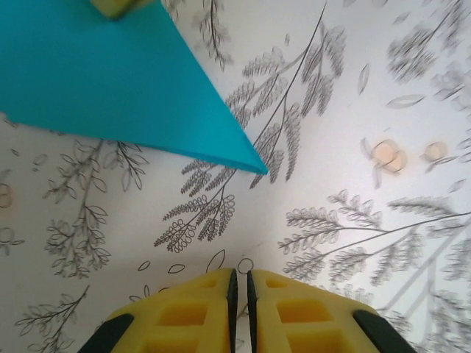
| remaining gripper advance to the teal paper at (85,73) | 4.3 cm |
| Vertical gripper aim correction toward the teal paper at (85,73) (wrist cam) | up |
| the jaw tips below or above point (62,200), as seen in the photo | below |
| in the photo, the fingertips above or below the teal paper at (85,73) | below |
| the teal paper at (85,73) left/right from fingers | left: 5.9 cm |
